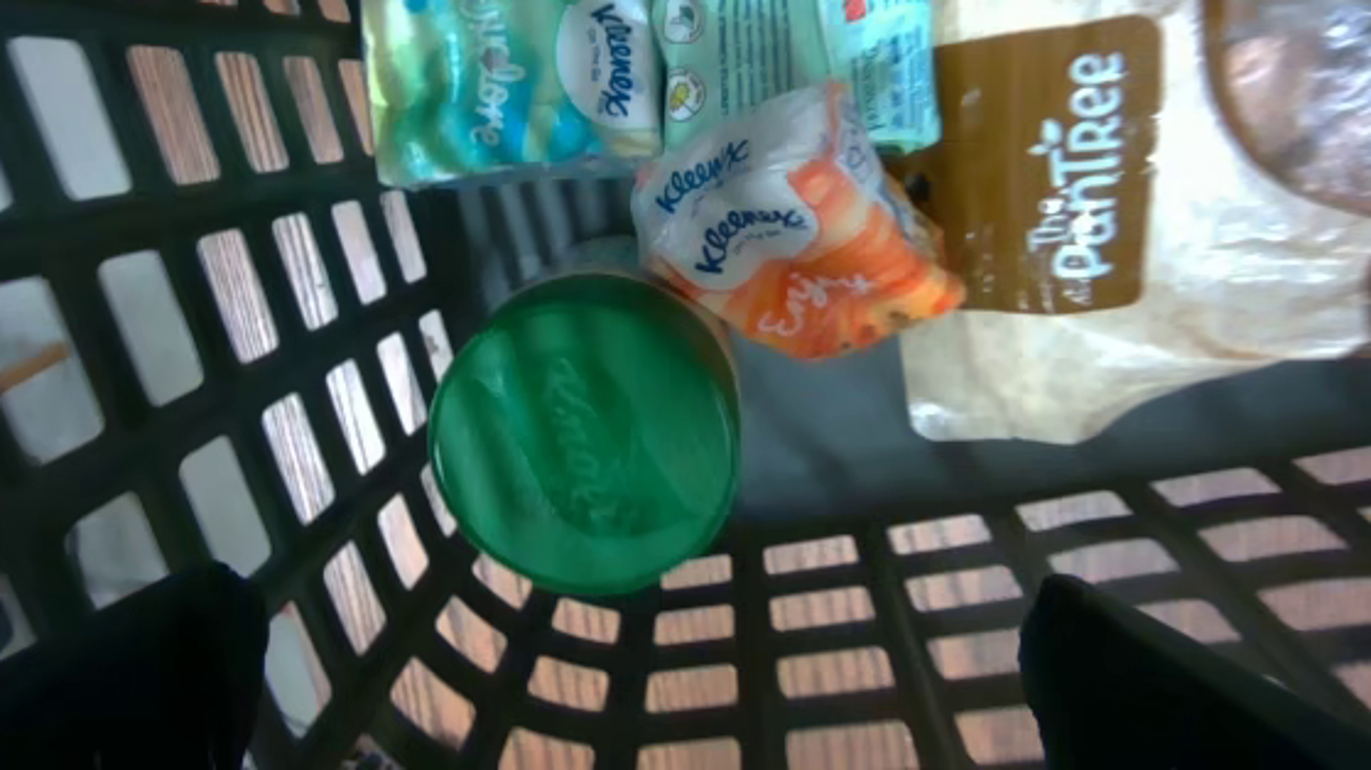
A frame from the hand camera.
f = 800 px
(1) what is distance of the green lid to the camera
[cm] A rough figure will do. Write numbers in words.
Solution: Seventeen centimetres.
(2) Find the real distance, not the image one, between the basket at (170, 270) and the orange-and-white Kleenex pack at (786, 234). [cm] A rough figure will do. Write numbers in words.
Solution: Twelve centimetres.
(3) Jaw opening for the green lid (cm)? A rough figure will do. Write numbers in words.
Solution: Seven centimetres.
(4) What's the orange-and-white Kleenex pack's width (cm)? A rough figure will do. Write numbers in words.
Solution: Five centimetres.
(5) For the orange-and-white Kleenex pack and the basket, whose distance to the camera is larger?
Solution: The orange-and-white Kleenex pack.
